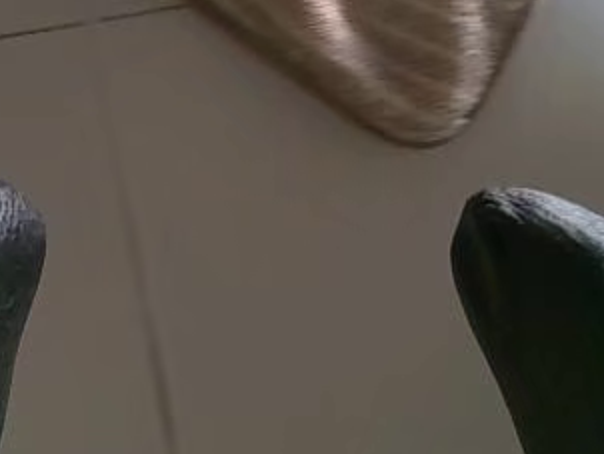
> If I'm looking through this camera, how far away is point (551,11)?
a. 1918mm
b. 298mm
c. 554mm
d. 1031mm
b
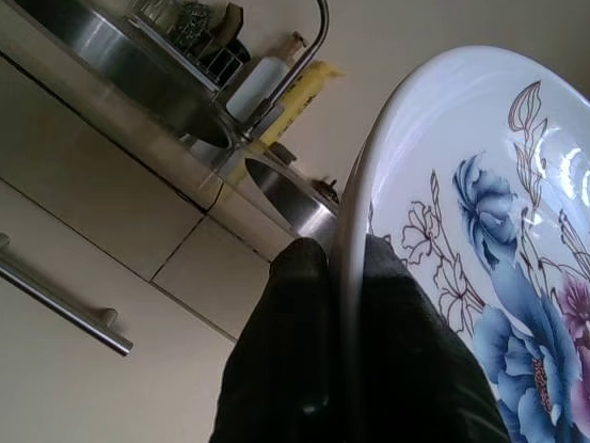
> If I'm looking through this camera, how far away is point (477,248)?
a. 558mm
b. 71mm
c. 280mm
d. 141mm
d
